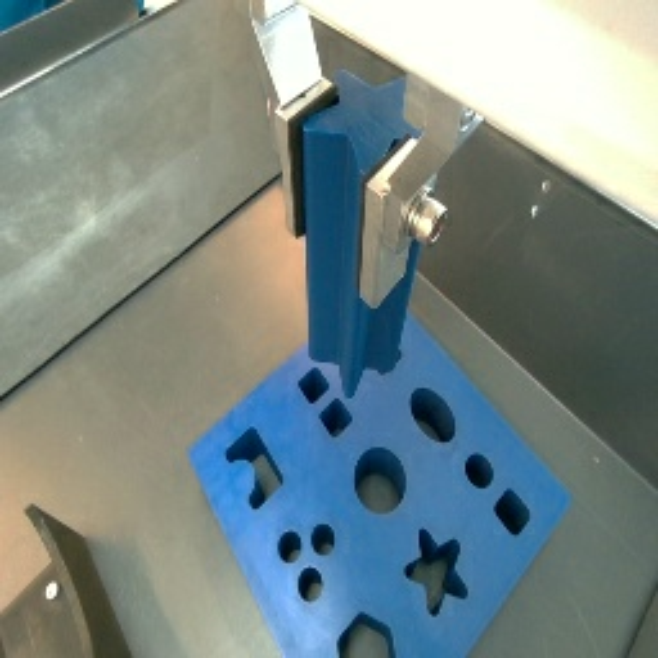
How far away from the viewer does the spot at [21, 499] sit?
40.1 centimeters
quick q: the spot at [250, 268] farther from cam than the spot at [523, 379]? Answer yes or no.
yes
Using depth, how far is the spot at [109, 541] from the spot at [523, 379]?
43.6 centimeters
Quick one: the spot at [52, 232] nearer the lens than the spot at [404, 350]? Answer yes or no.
no
